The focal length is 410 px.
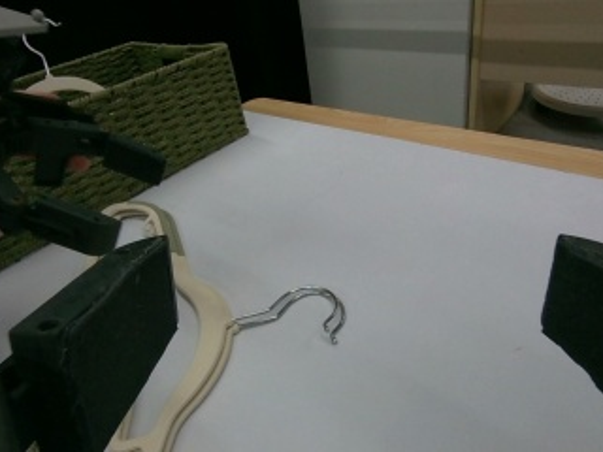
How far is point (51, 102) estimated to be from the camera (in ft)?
0.916

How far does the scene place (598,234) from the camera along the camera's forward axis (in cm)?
30.5

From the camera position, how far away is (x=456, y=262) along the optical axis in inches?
12.26

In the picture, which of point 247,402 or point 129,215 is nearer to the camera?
point 247,402

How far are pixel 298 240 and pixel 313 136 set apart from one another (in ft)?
0.729

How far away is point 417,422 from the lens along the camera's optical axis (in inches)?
8.64

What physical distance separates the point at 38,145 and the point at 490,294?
12.29 inches

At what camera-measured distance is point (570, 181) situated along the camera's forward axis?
1.196 feet

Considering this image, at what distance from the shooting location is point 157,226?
41.6 cm

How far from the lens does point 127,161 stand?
288 millimetres

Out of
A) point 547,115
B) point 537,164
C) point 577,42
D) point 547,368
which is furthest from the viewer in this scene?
point 547,115

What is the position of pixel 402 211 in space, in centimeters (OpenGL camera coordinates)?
(9.4, 1.3, -37.6)

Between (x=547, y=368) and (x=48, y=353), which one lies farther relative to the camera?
(x=547, y=368)

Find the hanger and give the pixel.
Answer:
(213, 321)

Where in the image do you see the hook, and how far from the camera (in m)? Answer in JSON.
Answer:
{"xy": [325, 292], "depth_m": 0.311}

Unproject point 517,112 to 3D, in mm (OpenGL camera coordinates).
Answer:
(995, 525, -1828)

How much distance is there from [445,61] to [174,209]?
4.240 feet

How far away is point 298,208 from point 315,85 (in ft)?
4.997

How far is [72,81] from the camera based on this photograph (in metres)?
0.563
